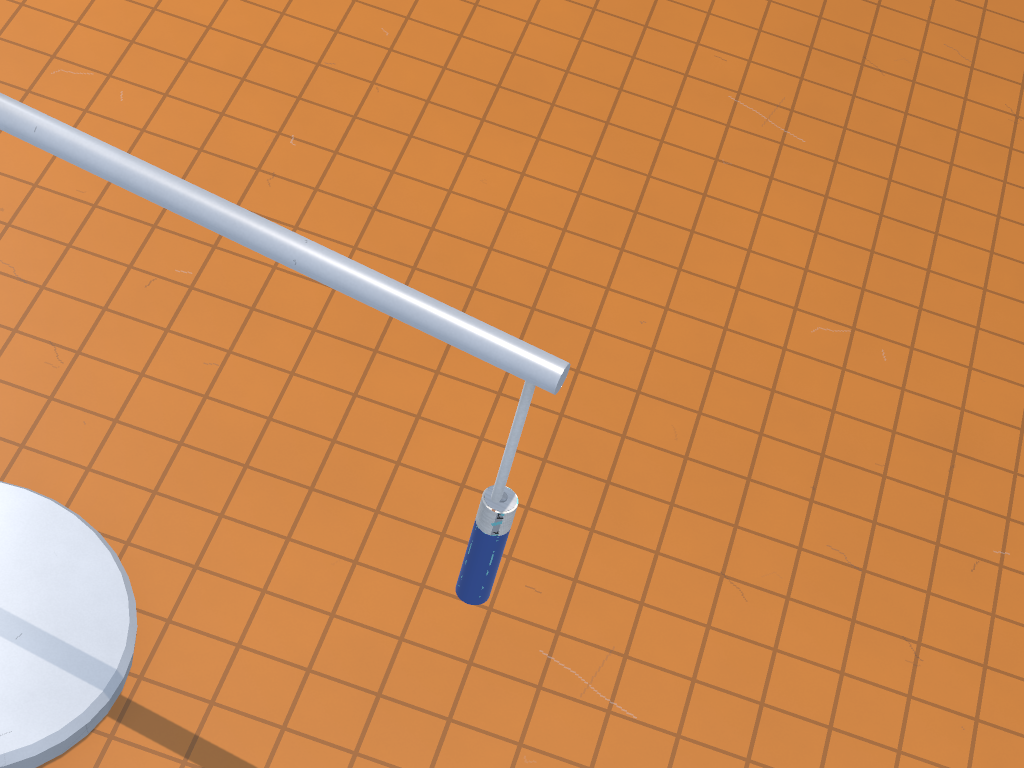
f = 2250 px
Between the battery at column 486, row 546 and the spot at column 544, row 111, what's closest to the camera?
The battery at column 486, row 546, I think.
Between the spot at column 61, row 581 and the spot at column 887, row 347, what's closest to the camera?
The spot at column 61, row 581, I think.
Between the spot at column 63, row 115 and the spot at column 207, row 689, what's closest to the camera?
The spot at column 207, row 689, I think.
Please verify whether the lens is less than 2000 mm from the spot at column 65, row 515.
Yes.
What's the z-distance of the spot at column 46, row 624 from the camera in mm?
Depth: 808 mm.
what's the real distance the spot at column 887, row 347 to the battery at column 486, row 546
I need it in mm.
Roughly 411 mm in a straight line.
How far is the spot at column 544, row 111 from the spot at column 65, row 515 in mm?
About 348 mm.
